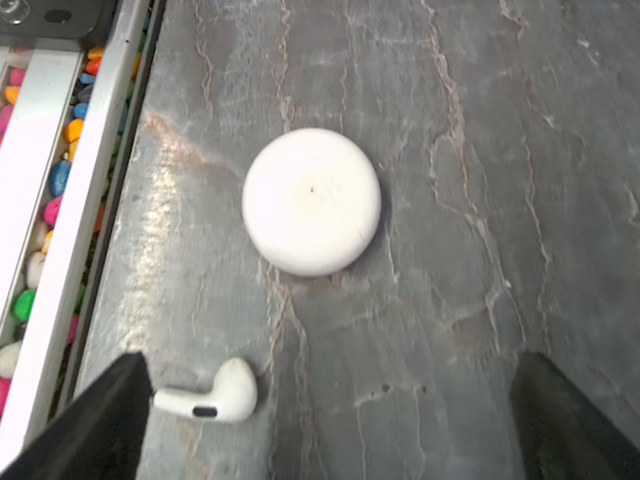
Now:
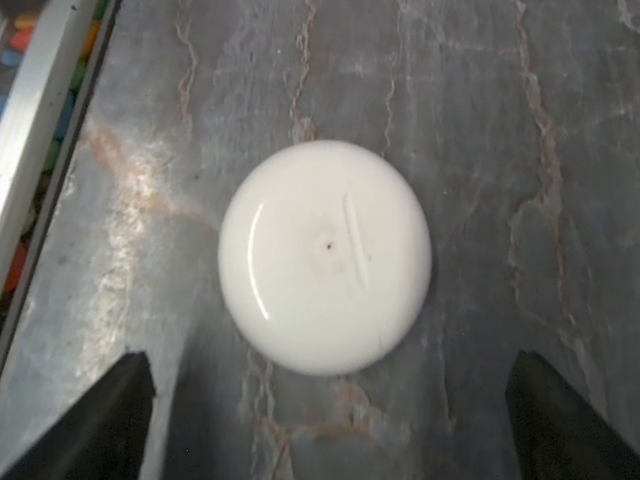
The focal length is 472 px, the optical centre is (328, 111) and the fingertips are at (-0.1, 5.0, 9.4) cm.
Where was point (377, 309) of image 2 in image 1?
[347, 223]
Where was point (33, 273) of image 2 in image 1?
[116, 211]
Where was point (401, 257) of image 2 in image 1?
[361, 192]
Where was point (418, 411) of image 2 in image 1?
[374, 269]
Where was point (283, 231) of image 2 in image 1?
[280, 181]
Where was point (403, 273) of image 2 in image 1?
[363, 201]
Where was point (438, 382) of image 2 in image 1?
[386, 251]
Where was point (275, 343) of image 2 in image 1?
[278, 255]
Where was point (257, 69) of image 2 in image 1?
[253, 68]
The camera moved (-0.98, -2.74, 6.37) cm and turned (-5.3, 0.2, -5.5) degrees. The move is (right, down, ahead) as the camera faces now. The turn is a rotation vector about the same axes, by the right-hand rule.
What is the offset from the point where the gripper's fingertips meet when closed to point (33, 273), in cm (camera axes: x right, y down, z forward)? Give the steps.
Match in image 1: (116, 211)
Lens distortion: small
Corrected for the turn = (116, 211) rotated by (5.3, -0.2, 5.5) degrees = (110, 146)
Shift in y = 146 − 273 = -127 px
Pixels from centre = 146 − 111 = 35 px
Depth = (focal length × move down − pixels from centre × move ahead) ÷ shift = (472 × (-2.74) − 35 × 6.37) ÷ (-127) = (-1293.28 − 222.95) ÷ (-127) = -1516.23 ÷ (-127) = 11.9 cm
Right of the camera ≈ -7.5 cm
Down from the camera ≈ 3.9 cm
From the fingertips = (right, down, depth) − fingertips = (-7.5, 3.9, 11.9) − (-0.1, 5.0, 9.4) = (-7.4, -1.1, 2.5) cm
Between the fingers? no
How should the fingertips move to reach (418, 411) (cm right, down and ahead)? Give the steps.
Match in image 1: (374, 269)
Lens distortion: small
Corrected for the turn = (374, 269) rotated by (5.3, -0.2, 5.5) degrees = (358, 225)
Shift in y = 225 − 411 = -186 px
Pixels from centre = 225 − 111 = 114 px
Depth = (focal length × move down − pixels from centre × move ahead) ÷ shift = (472 × (-2.74) − 114 × 6.37) ÷ (-186) = (-1293.28 − 726.18) ÷ (-186) = -2019.46 ÷ (-186) = 10.9 cm
Right of the camera ≈ 2.1 cm
Down from the camera ≈ 6.5 cm
From the fingertips = (right, down, depth) − fingertips = (2.1, 6.5, 10.9) − (-0.1, 5.0, 9.4) = (2.2, 1.5, 1.5) cm
Between the fingers? no
